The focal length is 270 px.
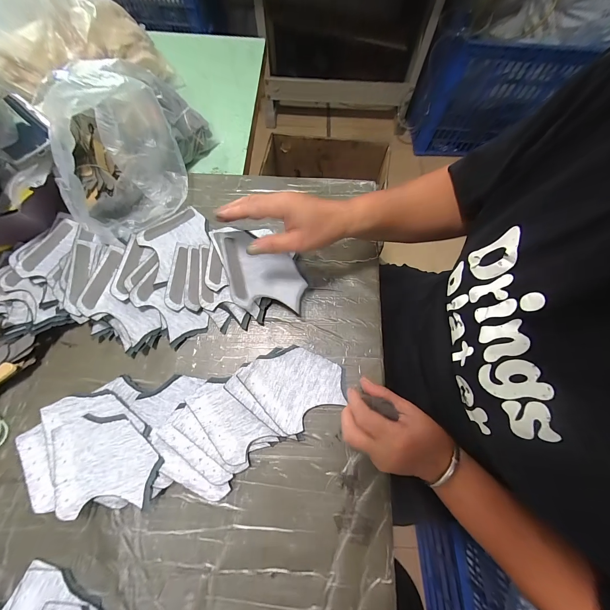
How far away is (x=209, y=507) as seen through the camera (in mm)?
315

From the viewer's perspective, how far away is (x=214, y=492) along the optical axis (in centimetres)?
31.2

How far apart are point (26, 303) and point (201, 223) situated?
25.7 cm

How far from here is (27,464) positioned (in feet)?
1.05

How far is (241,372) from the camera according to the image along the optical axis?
351 mm

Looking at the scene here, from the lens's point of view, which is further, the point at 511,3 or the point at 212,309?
the point at 511,3

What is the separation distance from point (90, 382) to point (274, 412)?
0.821 ft

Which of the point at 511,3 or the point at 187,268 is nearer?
the point at 187,268

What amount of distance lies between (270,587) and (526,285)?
1.283ft

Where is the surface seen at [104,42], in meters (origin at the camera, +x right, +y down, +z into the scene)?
(-0.389, -0.508, 0.527)

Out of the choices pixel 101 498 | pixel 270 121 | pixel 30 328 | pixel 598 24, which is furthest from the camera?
pixel 270 121

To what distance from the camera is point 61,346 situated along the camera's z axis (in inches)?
14.75

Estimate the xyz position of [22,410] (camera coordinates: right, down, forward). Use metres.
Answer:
(-0.361, 0.135, 0.348)

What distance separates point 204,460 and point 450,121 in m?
1.68

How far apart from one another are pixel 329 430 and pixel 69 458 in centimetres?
30.8

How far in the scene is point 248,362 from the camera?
14.47 inches

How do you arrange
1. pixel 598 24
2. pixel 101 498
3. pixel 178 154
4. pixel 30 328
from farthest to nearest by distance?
1. pixel 598 24
2. pixel 178 154
3. pixel 30 328
4. pixel 101 498

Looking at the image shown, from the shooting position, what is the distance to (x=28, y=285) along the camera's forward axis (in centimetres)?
37.6

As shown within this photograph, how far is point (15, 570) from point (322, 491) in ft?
1.13

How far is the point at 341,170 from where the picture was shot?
79.1 cm

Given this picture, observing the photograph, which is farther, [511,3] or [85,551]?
[511,3]

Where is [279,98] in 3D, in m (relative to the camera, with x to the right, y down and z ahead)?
(-0.143, -1.164, 1.536)

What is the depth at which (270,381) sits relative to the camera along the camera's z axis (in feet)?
1.16
